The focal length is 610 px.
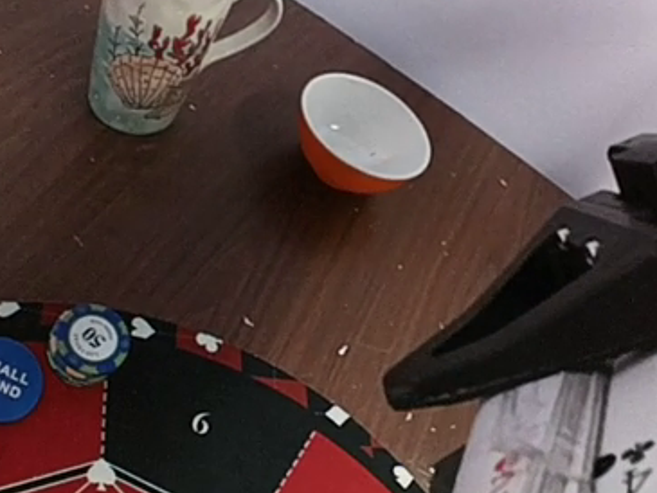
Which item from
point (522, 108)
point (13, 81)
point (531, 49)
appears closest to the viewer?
point (13, 81)

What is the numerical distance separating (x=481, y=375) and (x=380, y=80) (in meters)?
0.54

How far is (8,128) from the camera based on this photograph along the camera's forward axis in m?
0.39

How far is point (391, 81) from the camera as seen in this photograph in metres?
0.65

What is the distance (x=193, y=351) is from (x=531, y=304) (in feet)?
0.81

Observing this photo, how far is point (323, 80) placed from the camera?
1.595 ft

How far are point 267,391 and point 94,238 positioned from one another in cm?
14.8

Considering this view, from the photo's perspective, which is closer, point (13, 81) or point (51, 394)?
point (51, 394)

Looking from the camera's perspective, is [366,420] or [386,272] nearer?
[366,420]

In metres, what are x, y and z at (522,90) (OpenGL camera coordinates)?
(0.225, 0.183, -0.666)

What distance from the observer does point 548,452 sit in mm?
100

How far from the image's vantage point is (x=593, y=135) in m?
0.66

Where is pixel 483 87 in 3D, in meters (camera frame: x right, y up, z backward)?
(0.181, 0.189, -0.684)

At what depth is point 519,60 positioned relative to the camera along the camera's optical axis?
0.65m

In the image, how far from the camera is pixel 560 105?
658 mm

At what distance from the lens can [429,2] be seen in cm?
65.1

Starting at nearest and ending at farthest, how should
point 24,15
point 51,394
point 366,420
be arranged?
1. point 51,394
2. point 366,420
3. point 24,15

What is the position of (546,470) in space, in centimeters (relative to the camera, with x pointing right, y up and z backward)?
(3.7, -3.9, -9.5)

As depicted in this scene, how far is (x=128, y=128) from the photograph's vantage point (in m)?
0.43

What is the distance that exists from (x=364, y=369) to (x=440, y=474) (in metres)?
0.25

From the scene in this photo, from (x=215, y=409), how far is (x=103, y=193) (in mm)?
167

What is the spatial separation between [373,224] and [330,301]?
0.10 metres

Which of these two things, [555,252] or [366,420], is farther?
[366,420]
